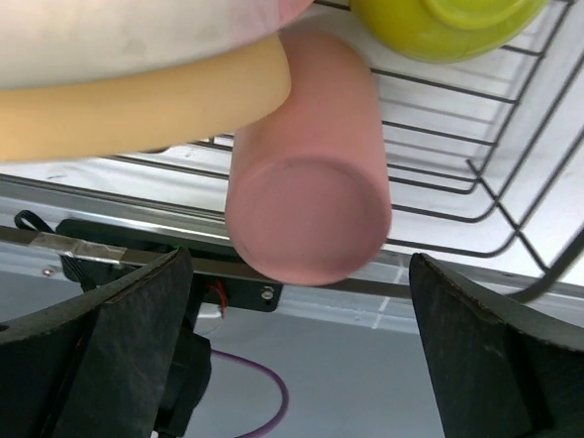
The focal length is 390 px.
- If the robot grabbed at the view's centre and missed the bowl at [440, 17], which way should the next attempt move, right or left?
A) left
B) right
- B
- Which direction, right or left, would you tug the bowl at [440, 17] to get it farther from the middle of the image?
A) left
B) right
- B
